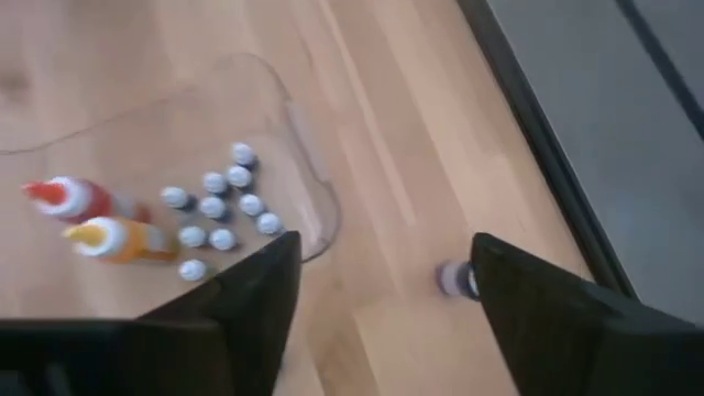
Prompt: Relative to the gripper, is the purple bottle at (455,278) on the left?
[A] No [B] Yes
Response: A

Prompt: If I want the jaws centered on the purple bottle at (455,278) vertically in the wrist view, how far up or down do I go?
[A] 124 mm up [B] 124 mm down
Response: B

